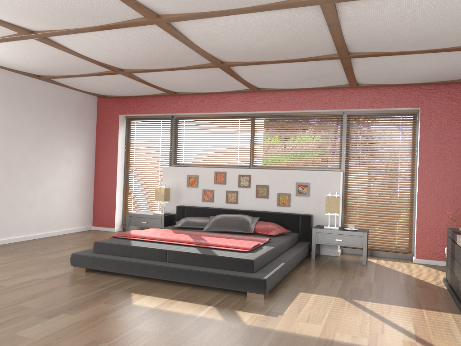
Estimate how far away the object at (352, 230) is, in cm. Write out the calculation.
Opposite edges: (344, 229), (358, 229)
Actual size ~ 18.8 cm
Size in the image = 358 - 344 = 14 px
Focal length ~ 400 px
Depth = focal length * actual size / size in the image = 400 * 18.8 / 14 = 537.1 cm
